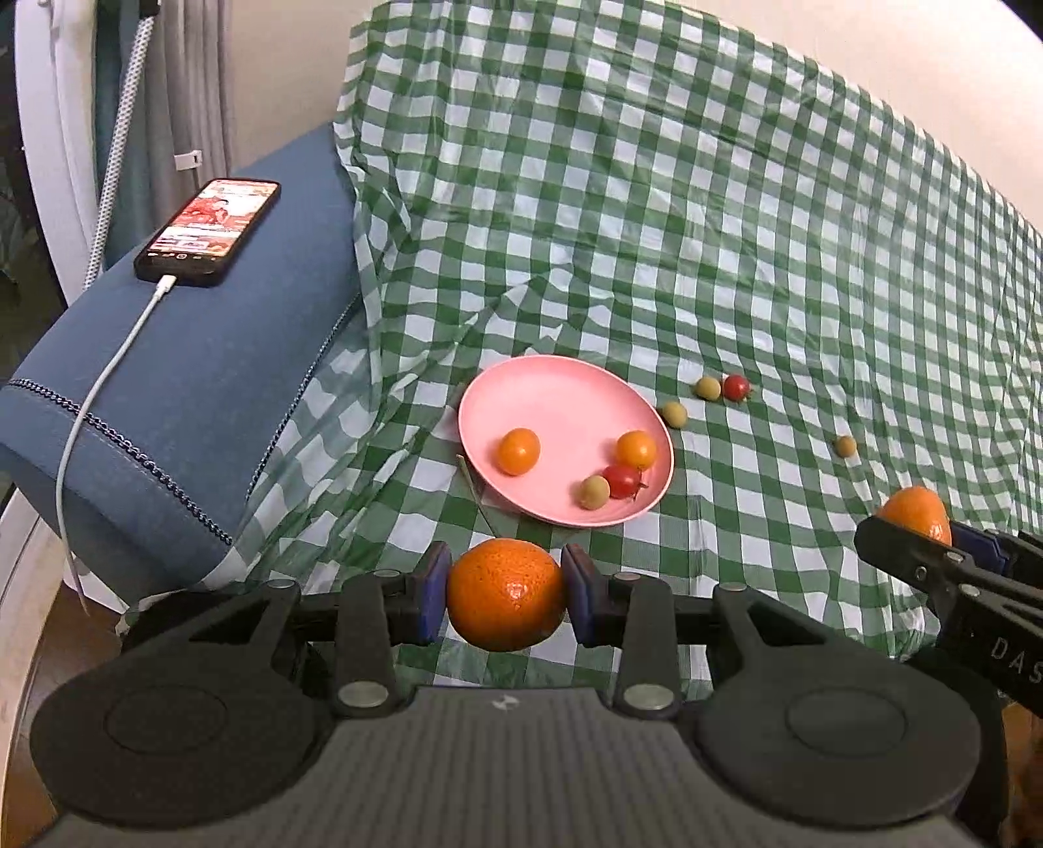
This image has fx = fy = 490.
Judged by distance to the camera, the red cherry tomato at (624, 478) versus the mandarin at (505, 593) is farther.
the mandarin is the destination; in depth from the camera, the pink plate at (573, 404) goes closer
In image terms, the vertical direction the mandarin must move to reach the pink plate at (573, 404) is up.
